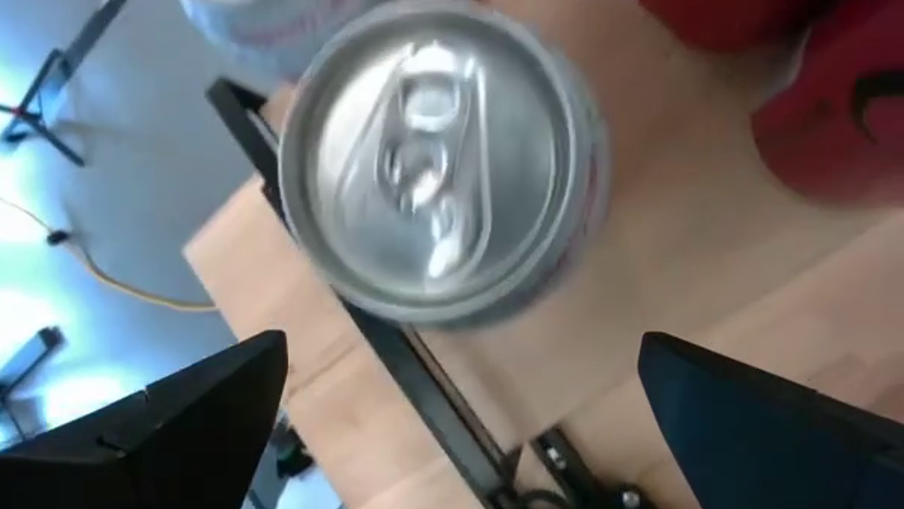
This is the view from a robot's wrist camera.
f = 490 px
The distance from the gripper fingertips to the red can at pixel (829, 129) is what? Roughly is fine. approx 11cm
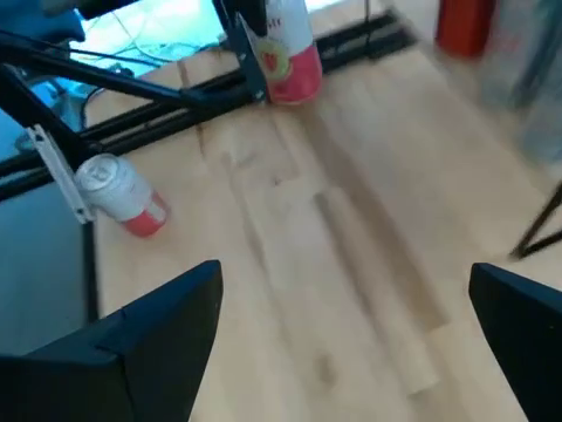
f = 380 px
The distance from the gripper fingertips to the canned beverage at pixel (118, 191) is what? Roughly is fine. approx 43cm
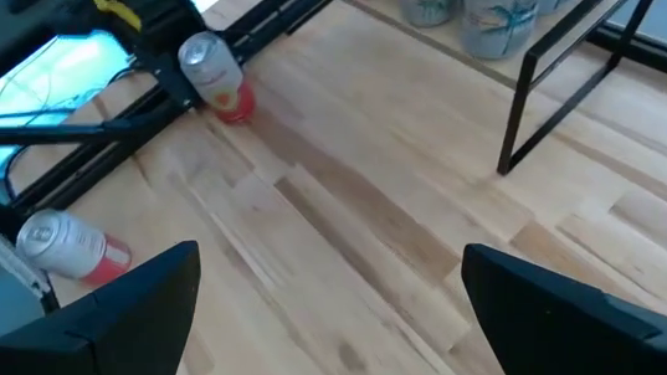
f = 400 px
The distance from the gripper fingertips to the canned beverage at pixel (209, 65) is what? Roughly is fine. approx 44cm
